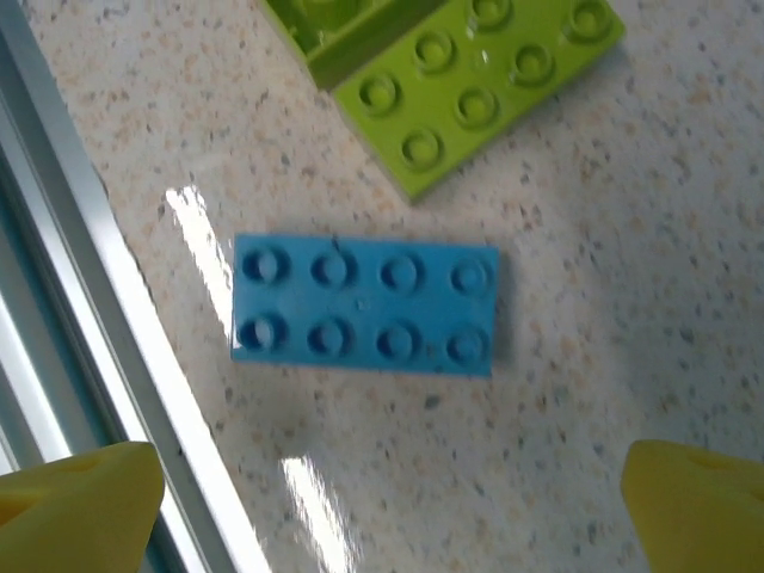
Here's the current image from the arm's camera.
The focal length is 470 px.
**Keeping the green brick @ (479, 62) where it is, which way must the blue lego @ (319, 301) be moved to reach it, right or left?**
right

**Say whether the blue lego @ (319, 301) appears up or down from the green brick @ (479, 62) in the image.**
down

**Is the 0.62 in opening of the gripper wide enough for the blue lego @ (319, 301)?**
nope

